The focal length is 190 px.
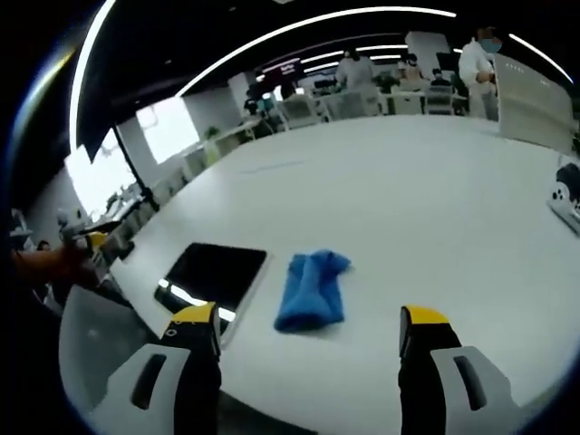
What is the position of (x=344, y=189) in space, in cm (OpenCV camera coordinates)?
(9.0, -6.4, 37.8)

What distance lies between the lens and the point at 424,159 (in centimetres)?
39.0

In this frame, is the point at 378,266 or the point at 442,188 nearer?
the point at 378,266

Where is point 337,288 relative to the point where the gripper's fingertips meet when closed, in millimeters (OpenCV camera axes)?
(31, 22, 79)

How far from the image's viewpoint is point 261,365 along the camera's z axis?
0.158 meters

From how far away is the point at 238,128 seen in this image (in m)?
4.124

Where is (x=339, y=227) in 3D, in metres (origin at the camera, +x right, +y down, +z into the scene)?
(0.061, 0.009, 0.297)

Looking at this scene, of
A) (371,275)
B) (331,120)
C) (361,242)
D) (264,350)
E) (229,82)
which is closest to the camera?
(264,350)

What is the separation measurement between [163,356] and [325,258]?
181 millimetres

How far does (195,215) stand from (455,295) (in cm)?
62.6

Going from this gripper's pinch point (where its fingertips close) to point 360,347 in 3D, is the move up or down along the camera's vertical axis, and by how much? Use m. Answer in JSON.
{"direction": "down", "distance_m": 0.067}

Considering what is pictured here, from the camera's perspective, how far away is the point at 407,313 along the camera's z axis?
0.274 ft

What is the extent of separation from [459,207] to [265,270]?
33.3cm

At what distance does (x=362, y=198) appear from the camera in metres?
0.337

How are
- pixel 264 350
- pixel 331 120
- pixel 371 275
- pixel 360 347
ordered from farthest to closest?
1. pixel 331 120
2. pixel 371 275
3. pixel 264 350
4. pixel 360 347

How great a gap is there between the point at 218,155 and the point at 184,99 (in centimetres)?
282.4

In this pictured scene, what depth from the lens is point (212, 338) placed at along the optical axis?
0.073 meters

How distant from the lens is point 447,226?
0.733ft

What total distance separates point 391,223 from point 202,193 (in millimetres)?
671

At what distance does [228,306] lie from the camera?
0.744 feet

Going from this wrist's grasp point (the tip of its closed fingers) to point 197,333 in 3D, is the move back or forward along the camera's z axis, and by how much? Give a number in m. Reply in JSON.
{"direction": "back", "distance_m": 0.058}

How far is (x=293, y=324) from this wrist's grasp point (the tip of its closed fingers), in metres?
0.074

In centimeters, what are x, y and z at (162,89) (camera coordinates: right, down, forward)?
(-377.7, -362.4, 323.6)

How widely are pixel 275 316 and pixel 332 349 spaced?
78 millimetres

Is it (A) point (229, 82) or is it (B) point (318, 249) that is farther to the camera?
(A) point (229, 82)

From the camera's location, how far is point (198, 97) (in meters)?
4.455

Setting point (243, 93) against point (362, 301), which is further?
point (243, 93)
